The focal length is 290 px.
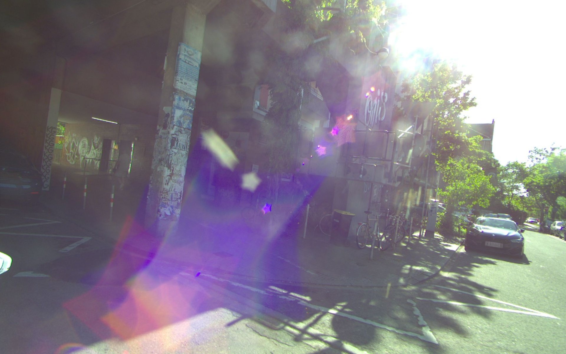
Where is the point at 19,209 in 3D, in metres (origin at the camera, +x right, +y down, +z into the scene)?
(-6.85, 0.60, 7.52)

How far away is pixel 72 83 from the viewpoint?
10.6 metres

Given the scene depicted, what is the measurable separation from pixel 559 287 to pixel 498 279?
1.54 meters

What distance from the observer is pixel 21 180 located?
6946 millimetres

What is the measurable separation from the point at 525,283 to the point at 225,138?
10.9 m

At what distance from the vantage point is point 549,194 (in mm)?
43782

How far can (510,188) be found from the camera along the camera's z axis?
45.7 m

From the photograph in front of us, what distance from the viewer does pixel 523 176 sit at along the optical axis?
4531cm

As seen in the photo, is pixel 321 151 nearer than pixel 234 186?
Yes

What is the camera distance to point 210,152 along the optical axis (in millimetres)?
13266

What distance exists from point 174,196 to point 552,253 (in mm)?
17492

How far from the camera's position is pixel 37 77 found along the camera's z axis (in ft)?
36.4

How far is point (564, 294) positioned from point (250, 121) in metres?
10.1

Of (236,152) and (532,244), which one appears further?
(532,244)

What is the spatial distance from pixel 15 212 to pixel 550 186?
1972 inches

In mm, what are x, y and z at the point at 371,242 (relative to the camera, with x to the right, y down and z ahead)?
(2482, 1568, 8298)

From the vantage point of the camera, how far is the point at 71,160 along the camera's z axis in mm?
22118

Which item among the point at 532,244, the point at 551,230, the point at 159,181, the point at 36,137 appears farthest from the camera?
the point at 551,230

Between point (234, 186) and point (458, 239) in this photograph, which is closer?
point (234, 186)

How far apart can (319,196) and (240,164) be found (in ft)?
11.4

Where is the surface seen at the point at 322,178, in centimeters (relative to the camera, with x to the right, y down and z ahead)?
(126, -21, 951)

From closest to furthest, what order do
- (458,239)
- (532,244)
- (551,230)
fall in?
(458,239)
(532,244)
(551,230)

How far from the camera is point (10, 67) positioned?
1353cm
